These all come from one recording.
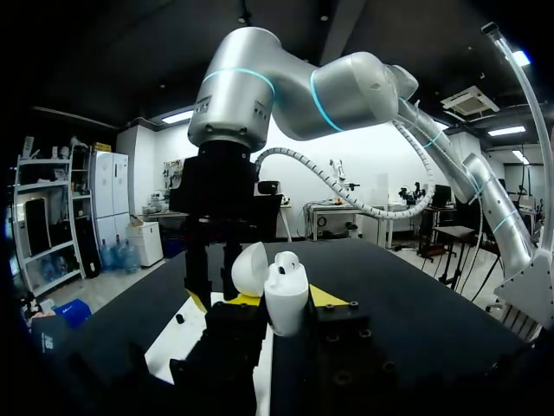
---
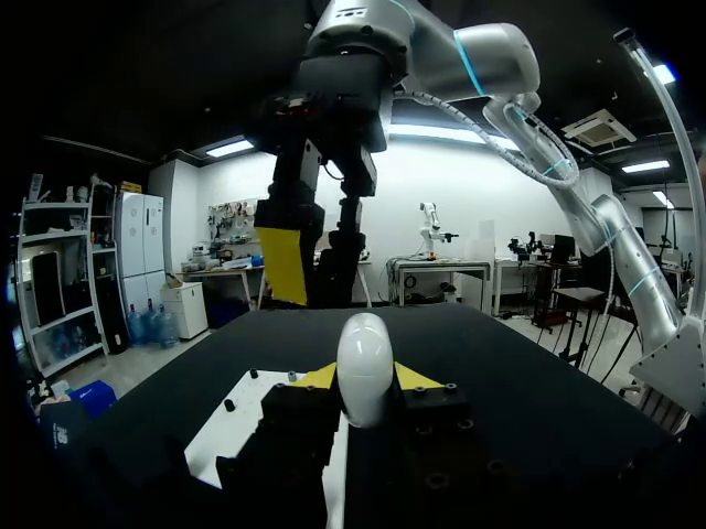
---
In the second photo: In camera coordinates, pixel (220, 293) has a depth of 2.83 metres.
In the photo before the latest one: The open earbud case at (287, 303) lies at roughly 0.09 metres from the camera.
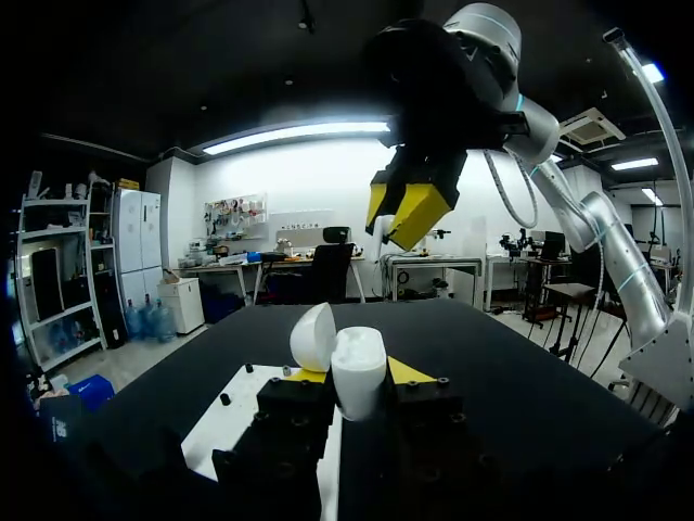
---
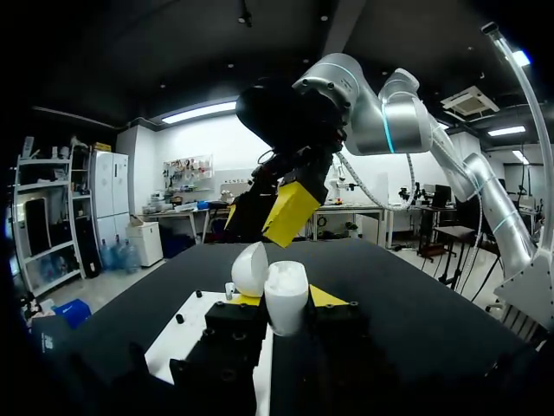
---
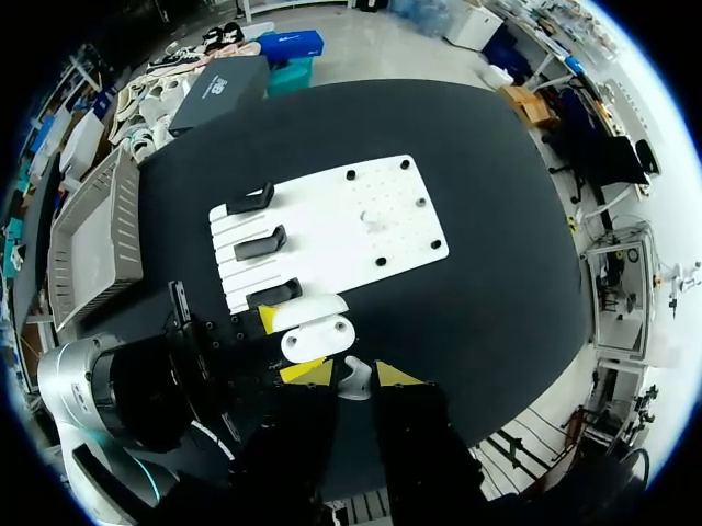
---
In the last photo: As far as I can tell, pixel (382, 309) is 0.29 metres from the camera.
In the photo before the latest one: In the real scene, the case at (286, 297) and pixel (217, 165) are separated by 3.30 metres, point to point.
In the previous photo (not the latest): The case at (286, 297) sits 0.09 metres from the camera.
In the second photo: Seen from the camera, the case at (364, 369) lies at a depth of 0.09 metres.
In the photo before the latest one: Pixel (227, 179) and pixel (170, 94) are 2.15 metres apart.
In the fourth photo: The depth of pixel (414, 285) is 0.30 metres.
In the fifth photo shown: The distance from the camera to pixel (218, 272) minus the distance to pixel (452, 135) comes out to -0.06 metres.
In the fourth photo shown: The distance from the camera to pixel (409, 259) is 2.21 metres.
